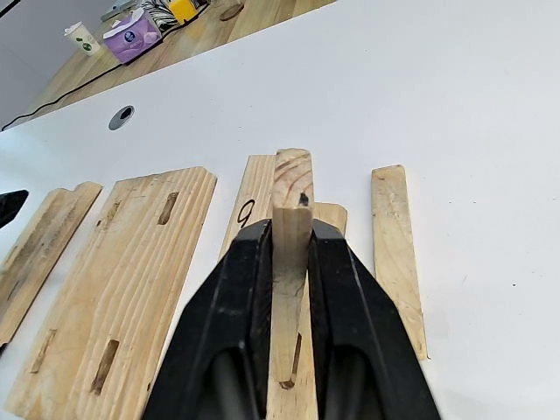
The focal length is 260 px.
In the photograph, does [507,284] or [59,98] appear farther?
[59,98]

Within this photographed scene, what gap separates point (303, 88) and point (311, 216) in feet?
0.90

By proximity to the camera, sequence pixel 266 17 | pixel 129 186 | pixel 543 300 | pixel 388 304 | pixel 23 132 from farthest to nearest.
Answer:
1. pixel 23 132
2. pixel 266 17
3. pixel 129 186
4. pixel 543 300
5. pixel 388 304

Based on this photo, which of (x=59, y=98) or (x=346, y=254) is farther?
(x=59, y=98)

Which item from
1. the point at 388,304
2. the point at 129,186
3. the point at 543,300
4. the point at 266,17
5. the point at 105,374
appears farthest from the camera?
the point at 266,17

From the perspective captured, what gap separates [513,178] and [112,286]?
331 millimetres

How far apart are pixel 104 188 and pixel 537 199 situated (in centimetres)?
46.6

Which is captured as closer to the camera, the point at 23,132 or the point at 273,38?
the point at 273,38

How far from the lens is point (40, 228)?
1.227 ft

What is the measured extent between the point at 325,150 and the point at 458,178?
4.44 inches

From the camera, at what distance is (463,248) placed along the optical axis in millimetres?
168

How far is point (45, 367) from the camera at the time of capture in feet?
0.75

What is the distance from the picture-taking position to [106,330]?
0.733 feet

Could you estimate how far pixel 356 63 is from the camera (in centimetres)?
29.6

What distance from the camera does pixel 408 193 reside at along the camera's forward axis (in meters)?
0.20

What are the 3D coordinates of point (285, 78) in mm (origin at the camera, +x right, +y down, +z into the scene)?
(1, -179, 336)

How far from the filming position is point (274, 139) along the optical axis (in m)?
0.29

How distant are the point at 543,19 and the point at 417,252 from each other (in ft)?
0.84

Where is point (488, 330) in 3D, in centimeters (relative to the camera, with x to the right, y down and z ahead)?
(11.0, 6.0, 14.4)

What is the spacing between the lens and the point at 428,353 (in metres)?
0.15

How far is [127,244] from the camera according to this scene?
0.871 ft

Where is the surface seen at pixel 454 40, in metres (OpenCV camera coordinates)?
(0.164, -0.174, 0.256)

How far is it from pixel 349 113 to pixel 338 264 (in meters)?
0.23
